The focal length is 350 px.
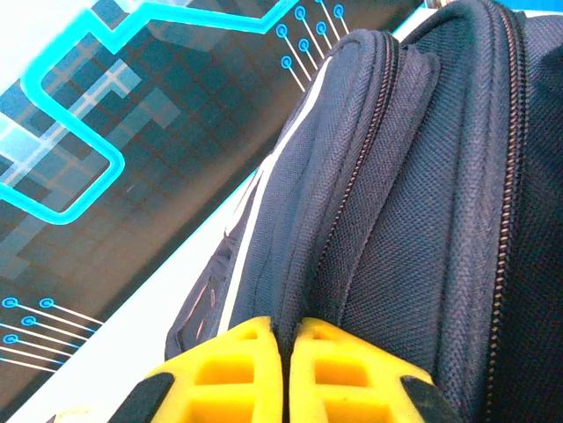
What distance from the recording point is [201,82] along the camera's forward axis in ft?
1.526

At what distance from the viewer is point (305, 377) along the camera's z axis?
63 millimetres

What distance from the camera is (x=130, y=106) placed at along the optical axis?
0.434m

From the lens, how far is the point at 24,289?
1.537ft

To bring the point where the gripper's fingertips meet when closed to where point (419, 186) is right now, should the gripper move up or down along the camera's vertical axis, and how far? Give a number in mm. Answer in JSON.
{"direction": "up", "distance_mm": 41}

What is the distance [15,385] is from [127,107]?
18.36 inches

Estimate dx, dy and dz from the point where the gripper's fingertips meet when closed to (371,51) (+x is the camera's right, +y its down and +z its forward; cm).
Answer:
(2.3, -7.8, 0.1)

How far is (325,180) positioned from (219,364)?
1.92 inches

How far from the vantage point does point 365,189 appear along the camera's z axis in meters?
0.089

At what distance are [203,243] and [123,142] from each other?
0.183m

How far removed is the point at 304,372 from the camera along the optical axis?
6.4 centimetres

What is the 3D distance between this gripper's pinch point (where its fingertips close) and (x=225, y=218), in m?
0.447

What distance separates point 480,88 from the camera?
8.0 cm

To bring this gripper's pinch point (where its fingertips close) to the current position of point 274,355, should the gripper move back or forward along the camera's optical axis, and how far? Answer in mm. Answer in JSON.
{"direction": "back", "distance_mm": 23}

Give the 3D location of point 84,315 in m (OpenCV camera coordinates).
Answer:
(-0.304, 0.164, 0.537)

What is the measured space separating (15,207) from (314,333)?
475 mm

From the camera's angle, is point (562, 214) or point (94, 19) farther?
point (94, 19)

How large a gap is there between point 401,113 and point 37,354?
642 mm

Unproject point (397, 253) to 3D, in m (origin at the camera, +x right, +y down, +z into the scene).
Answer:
(0.029, 0.010, 0.085)

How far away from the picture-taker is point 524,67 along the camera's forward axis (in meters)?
0.078

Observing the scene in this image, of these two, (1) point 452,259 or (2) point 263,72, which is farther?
(2) point 263,72

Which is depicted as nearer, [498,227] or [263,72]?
[498,227]

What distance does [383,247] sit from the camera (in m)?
0.087

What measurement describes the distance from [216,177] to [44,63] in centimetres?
25.7

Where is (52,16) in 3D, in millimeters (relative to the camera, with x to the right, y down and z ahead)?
(-237, -204, 358)
